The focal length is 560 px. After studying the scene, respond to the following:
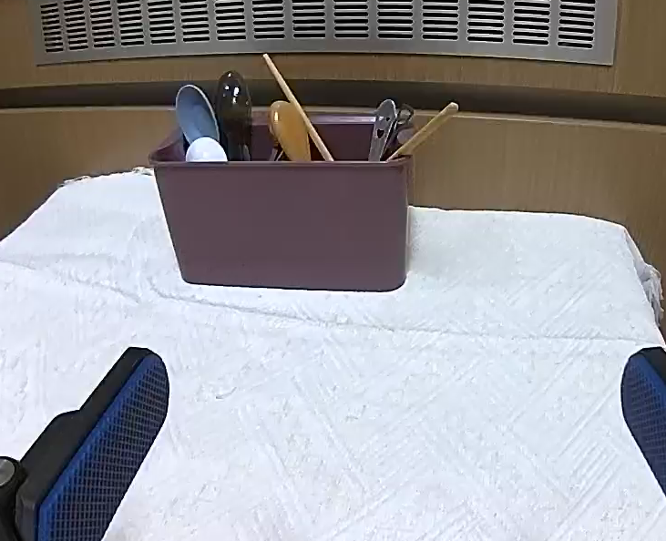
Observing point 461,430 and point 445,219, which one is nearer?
point 461,430

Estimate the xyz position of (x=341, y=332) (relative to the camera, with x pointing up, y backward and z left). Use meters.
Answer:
(-0.043, -0.381, -0.005)

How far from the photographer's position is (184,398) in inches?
13.23

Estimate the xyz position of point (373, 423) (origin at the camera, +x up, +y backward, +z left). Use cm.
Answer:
(-8.8, -31.3, -2.1)

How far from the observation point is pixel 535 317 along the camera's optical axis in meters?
0.371

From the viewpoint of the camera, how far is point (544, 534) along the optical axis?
9.34 inches

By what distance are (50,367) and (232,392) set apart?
0.139 metres

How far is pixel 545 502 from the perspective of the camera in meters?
0.252

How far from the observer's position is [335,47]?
1.482ft

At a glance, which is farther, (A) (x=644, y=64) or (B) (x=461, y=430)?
(A) (x=644, y=64)

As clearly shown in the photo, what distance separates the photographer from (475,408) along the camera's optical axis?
0.313 metres

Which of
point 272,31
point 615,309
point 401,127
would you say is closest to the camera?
point 615,309

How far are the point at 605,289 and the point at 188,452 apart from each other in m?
0.311

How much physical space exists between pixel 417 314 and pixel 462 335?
0.038m

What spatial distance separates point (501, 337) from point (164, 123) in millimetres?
390

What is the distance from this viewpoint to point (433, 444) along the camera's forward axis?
295mm

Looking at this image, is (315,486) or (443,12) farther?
(443,12)

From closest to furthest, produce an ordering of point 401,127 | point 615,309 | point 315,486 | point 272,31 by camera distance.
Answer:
1. point 315,486
2. point 615,309
3. point 401,127
4. point 272,31

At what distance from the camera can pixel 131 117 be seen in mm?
550

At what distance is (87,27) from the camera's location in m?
0.503

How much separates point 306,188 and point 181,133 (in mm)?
130

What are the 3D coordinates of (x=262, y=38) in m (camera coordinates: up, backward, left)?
(0.202, -0.464, 0.066)

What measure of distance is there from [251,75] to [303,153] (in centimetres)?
12.8
